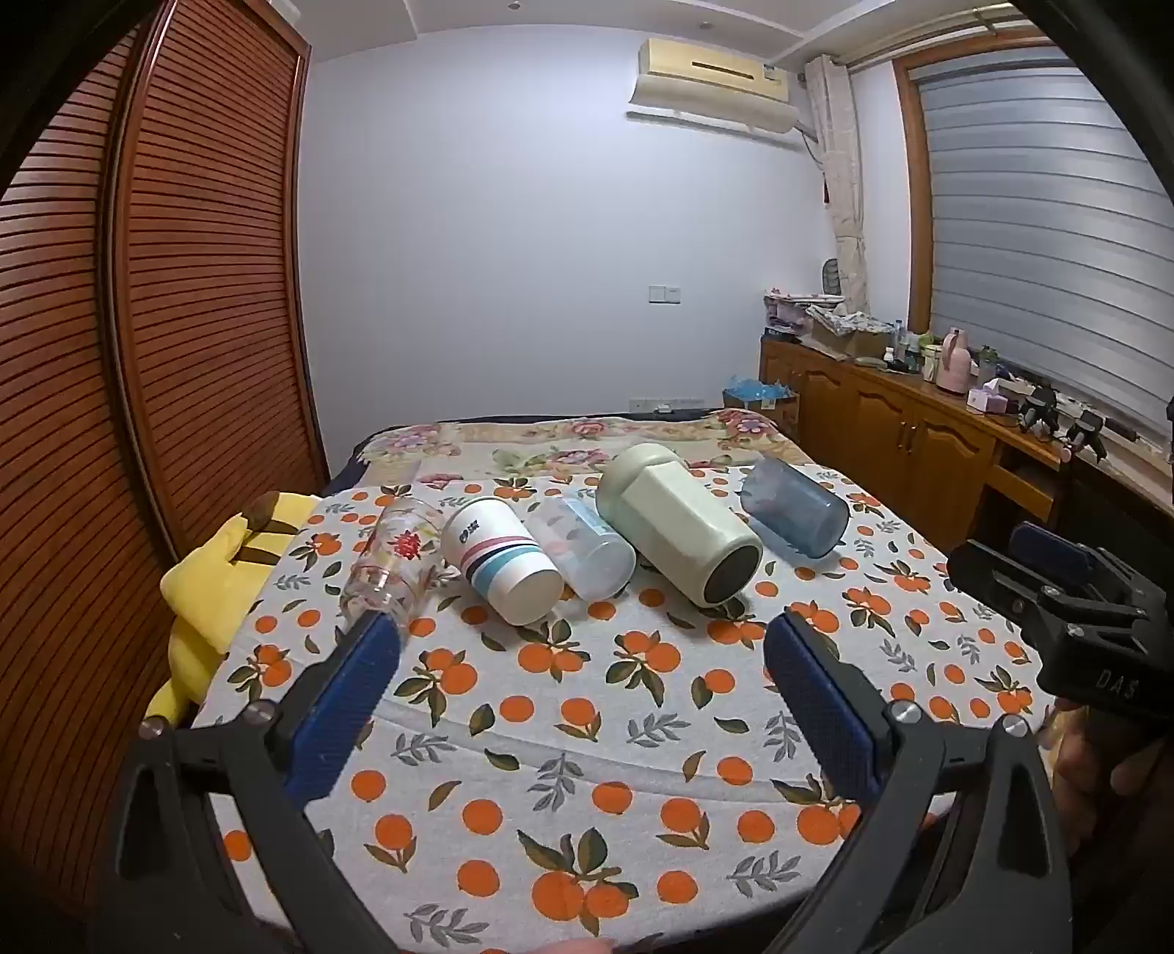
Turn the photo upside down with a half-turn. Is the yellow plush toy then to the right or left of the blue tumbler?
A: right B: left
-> A
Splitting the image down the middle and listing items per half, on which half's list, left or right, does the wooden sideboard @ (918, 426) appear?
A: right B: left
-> A
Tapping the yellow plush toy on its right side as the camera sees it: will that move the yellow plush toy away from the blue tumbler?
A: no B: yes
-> B
